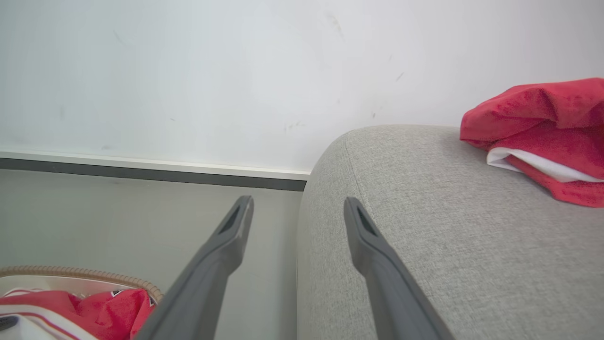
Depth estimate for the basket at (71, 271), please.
293 millimeters
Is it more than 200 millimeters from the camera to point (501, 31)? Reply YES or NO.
YES
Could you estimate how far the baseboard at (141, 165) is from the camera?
625 millimeters
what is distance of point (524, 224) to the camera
161 millimeters
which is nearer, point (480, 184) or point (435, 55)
point (480, 184)
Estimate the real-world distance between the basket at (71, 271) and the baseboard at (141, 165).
396 millimeters
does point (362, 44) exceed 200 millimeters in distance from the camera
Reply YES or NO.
YES
